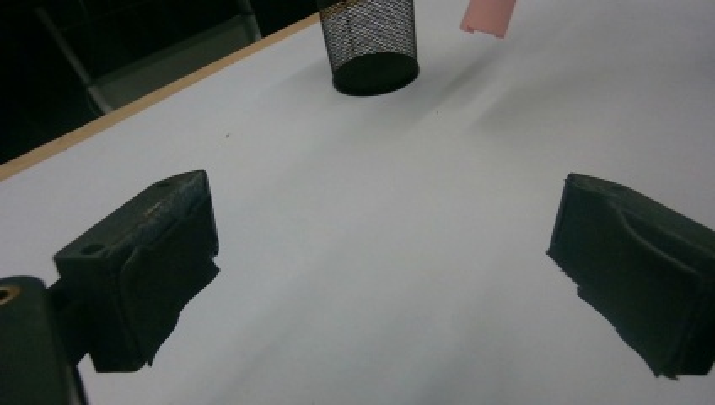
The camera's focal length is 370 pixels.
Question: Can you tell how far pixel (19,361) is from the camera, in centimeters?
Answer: It's roughly 4.6 cm from the lens.

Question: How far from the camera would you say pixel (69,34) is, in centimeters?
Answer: Depth: 132.2 cm.

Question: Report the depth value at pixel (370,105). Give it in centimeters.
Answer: About 31.3 cm.

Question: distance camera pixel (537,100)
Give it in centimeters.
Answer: Roughly 27.5 cm from the viewpoint.

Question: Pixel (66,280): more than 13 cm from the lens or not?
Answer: No

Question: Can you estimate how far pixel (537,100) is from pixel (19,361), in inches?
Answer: That's roughly 12.1 in.

